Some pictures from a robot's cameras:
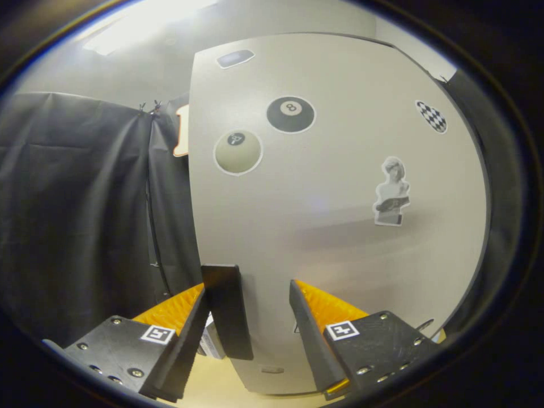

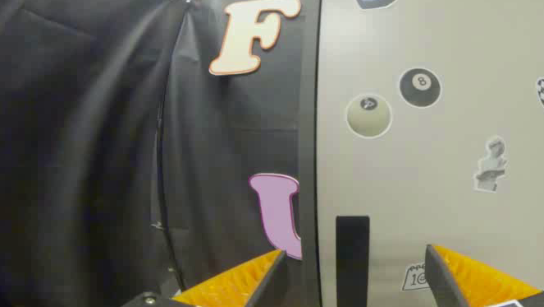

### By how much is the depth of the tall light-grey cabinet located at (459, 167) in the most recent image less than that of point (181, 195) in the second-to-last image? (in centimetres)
54.2 centimetres

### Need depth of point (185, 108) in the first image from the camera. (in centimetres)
79.1 centimetres

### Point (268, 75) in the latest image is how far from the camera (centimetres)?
79.1 centimetres

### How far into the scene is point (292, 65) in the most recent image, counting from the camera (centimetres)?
76.6 centimetres

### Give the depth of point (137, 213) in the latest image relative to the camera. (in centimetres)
80.9 centimetres

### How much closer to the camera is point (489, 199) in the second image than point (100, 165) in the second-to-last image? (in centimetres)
36.3 centimetres

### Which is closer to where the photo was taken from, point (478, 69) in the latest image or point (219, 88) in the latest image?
point (478, 69) in the latest image

